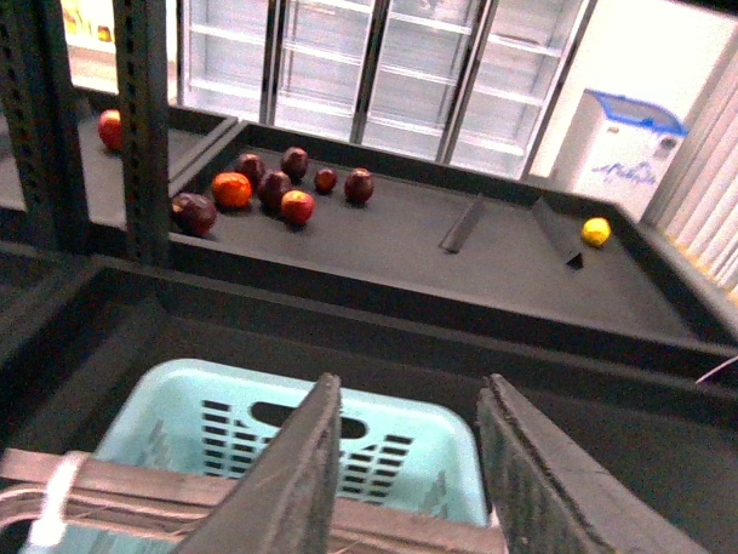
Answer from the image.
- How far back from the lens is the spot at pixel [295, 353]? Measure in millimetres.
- 727 millimetres
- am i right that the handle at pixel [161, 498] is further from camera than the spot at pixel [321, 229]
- No
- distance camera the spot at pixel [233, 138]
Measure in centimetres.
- 127 centimetres
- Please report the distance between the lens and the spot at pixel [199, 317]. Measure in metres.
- 0.74 metres
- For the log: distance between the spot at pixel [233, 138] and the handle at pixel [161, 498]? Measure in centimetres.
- 119 centimetres
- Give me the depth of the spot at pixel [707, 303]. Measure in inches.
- 40 inches
